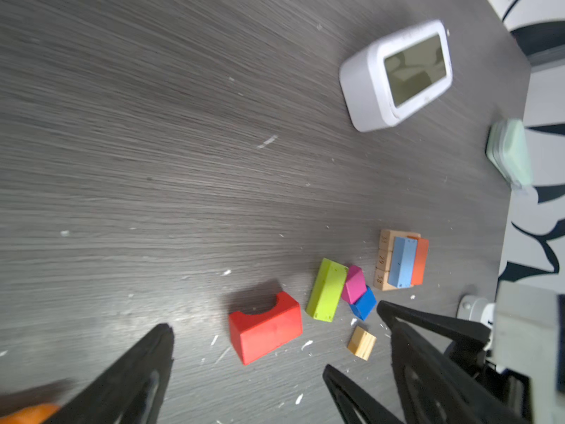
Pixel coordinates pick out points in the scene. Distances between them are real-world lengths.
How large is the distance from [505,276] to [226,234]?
30.17 inches

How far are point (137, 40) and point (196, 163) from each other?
0.085 m

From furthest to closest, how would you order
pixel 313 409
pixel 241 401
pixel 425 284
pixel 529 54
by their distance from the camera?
pixel 529 54 → pixel 425 284 → pixel 313 409 → pixel 241 401

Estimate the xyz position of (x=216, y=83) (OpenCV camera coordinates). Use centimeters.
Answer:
(-5.4, -9.7, 18.7)

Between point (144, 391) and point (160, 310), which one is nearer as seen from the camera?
point (144, 391)

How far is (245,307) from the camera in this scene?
0.741 ft

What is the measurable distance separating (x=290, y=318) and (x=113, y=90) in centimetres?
21.5

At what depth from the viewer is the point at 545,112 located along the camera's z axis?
0.589 metres

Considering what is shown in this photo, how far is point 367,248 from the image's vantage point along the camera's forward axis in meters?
0.314

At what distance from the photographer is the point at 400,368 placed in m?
0.097

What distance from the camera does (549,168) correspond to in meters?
0.580

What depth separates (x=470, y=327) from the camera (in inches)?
6.97

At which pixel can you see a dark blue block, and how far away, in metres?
(363, 304), 0.298 metres

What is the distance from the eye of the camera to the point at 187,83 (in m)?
0.176

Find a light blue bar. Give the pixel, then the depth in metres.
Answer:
(402, 262), 0.310 metres

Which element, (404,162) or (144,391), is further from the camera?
(404,162)

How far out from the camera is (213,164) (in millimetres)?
194

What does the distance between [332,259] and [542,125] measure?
71.1 cm

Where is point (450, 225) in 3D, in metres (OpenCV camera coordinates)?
(0.304, 0.023, 0.436)
